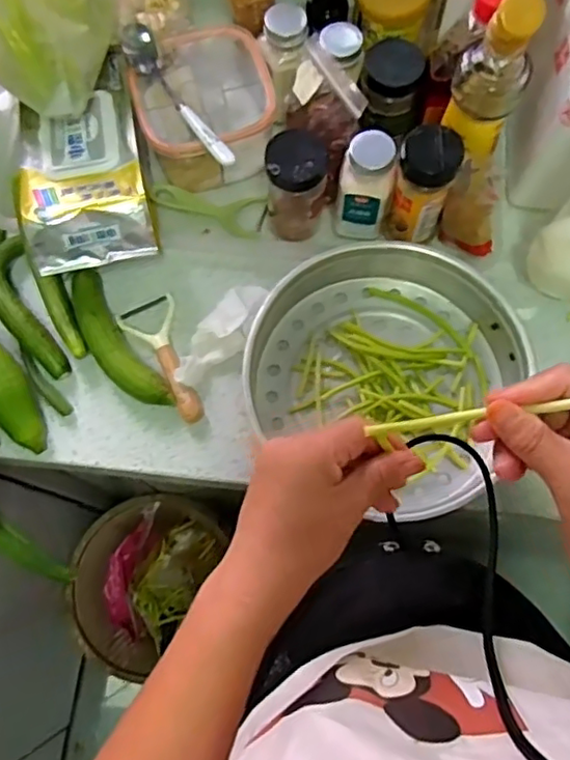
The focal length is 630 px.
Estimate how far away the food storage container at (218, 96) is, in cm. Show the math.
Edge pixels: (185, 31), (230, 184)
Actual size across the view ≈ 16.8 cm
Size in the image = sqrt((230 - 185)^2 + (184 - 31)^2) = 159 px
Depth = focal length * actual size / size in the image = 630 * 16.8 / 159 = 66.6 cm
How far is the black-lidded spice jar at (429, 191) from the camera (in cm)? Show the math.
Edge pixels: (439, 124), (410, 242)
Actual size across the view ≈ 11.6 cm
Size in the image = sqrt((439 - 410)^2 + (242 - 124)^2) = 122 px
Depth = focal length * actual size / size in the image = 630 * 11.6 / 122 = 59.9 cm
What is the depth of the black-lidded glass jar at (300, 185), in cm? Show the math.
Edge pixels: (296, 128), (296, 241)
Actual size across the view ≈ 11.1 cm
Size in the image = 241 - 128 = 113 px
Depth = focal length * actual size / size in the image = 630 * 11.1 / 113 = 61.9 cm
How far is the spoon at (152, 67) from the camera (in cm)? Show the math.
Edge pixels: (126, 23), (222, 168)
Actual size across the view ≈ 16.6 cm
Size in the image = sqrt((222 - 126)^2 + (168 - 23)^2) = 174 px
Depth = focal length * actual size / size in the image = 630 * 16.6 / 174 = 60.1 cm
